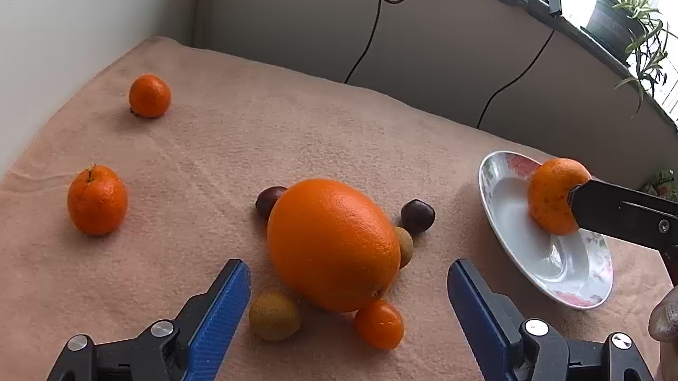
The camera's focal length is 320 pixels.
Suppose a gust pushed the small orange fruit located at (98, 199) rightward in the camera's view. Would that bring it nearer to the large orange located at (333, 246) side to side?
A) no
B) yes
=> B
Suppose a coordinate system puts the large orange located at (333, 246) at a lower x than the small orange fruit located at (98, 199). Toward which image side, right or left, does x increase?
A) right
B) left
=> B
